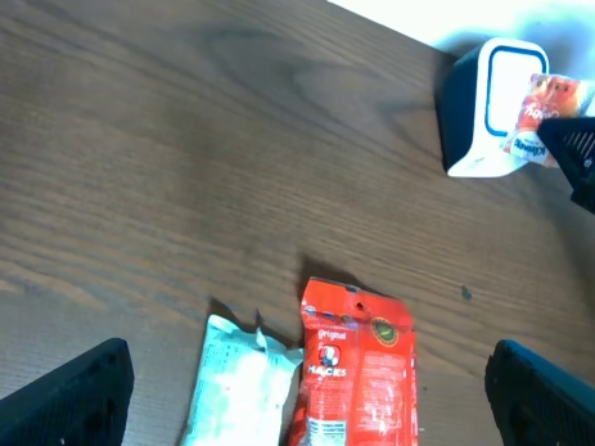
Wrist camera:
> If this photo were rotated 180 degrees, which side of the larger red snack packet at [356, 409] would the orange-and-white packet at [558, 98] be on: left or right? Return JSON.
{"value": "left"}
> If a robot misplaced the larger red snack packet at [356, 409] onto the orange-and-white packet at [558, 98]'s location, which direction in the image fixes it, right or left? Return JSON.
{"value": "left"}
